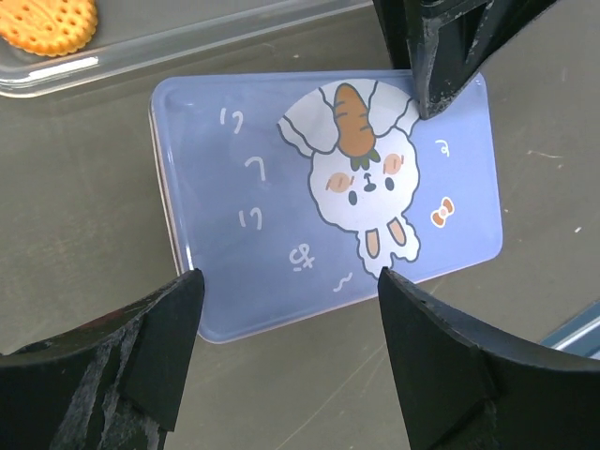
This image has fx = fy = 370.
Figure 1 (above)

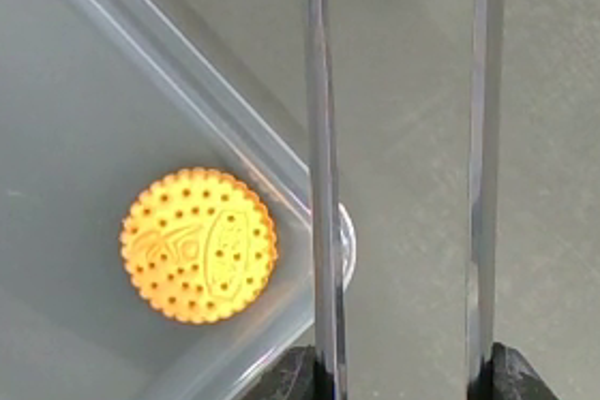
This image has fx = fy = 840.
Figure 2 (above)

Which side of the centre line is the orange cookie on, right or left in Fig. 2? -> left
